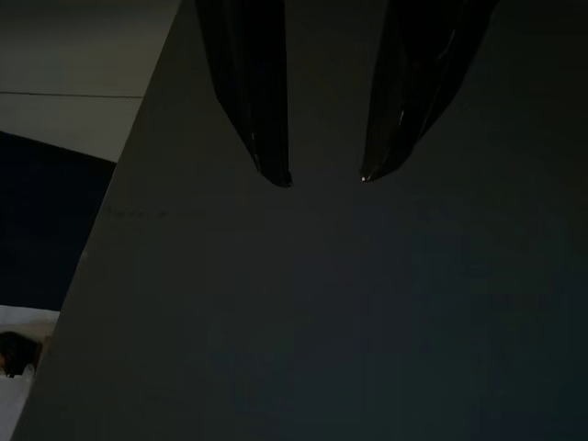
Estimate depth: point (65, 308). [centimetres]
19.9
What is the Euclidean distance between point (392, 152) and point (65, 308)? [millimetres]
195
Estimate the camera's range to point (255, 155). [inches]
3.6
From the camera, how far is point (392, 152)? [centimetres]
8.9
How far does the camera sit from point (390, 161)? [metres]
0.094
